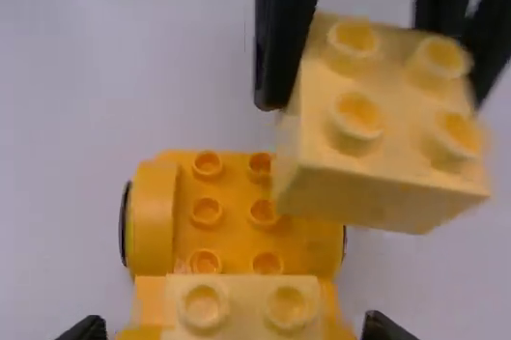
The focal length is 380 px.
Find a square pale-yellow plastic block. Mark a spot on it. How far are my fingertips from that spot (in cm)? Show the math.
Where the fingertips would meet: pixel (233, 334), depth ≈ 9.5 cm
Square pale-yellow plastic block: pixel (381, 140), depth ≈ 6.1 cm
Forward = object depth - fingertip depth = 6.1 - 9.5 = -3.4 cm
Right of the fingertips ≈ 2.3 cm
Down from the fingertips ≈ -4.4 cm
Straight-line distance = √(forward² + right² + down²) = √((-3.4)² + 2.3² + (-4.4)²) = 6.0 cm
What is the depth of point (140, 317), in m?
0.080
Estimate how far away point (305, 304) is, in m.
0.074
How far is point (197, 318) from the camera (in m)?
0.073
